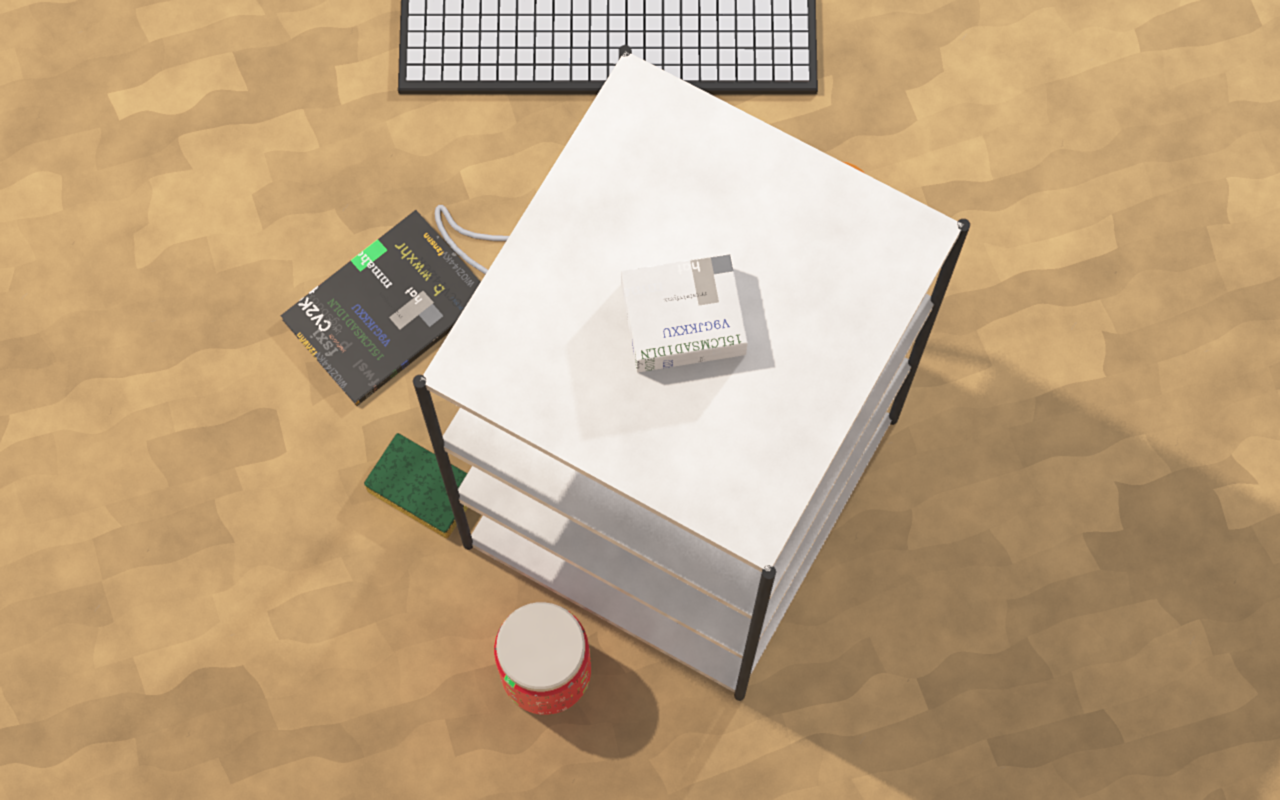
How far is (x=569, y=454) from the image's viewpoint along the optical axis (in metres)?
1.73

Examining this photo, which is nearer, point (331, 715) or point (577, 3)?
point (331, 715)

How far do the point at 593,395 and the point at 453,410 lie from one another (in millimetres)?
564

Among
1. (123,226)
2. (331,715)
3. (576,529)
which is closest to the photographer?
(576,529)

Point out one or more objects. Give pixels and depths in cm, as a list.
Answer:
- keyboard [592,39]: 238.7 cm
- book [383,307]: 230.2 cm

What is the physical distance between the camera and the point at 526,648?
208.7 cm

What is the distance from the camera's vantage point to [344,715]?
2195 mm

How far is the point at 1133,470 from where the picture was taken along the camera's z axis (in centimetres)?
226.7

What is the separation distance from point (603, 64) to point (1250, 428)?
751mm

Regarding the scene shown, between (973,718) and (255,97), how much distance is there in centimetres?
96.5

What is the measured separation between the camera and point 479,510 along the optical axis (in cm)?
206.6

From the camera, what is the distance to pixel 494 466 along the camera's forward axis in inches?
74.87

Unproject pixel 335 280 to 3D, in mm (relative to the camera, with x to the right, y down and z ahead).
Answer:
(-306, -120, 2310)

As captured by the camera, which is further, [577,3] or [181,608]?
[577,3]

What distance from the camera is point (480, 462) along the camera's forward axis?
190.3 centimetres

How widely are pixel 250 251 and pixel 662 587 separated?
0.60m

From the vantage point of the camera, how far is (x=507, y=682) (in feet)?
6.88

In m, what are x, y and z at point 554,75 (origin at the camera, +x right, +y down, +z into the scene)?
(-0.088, -0.335, 2.375)
